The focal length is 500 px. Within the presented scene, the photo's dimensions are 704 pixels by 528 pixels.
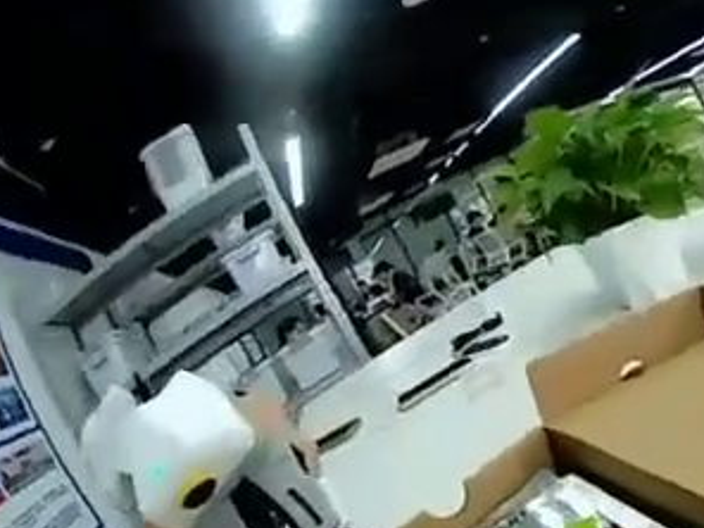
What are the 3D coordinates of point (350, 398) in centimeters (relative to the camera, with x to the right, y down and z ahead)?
(-1.0, 35.4, 131.7)

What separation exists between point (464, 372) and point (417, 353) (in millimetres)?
469

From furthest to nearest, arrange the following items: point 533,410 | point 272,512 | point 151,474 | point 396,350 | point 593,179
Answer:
point 396,350
point 593,179
point 533,410
point 272,512
point 151,474

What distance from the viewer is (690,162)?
1.839ft

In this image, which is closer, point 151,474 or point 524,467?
point 151,474

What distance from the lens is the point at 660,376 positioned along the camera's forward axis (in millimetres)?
267

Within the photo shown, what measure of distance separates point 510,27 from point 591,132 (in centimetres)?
384.9

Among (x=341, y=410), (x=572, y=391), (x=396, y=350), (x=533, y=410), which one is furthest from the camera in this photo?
(x=396, y=350)

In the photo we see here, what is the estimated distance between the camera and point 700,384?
231 millimetres

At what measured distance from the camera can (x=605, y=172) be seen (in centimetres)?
60.6

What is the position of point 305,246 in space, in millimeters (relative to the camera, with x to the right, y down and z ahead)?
(-216, -85, 2310)

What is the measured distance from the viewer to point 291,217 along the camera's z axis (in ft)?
7.771

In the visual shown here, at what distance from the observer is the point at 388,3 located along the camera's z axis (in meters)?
3.042

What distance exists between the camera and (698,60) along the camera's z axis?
4.060 metres

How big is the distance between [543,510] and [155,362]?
2.267m

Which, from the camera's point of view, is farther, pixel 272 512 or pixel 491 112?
pixel 491 112

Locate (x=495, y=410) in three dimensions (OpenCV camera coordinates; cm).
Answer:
(18.3, 18.9, 60.8)

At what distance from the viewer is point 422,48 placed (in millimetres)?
3796

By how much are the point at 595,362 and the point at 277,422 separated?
0.675 ft

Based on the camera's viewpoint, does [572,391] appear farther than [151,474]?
Yes

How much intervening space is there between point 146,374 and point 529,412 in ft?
6.843

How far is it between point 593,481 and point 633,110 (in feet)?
1.823

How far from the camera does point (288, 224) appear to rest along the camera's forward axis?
2.348 m
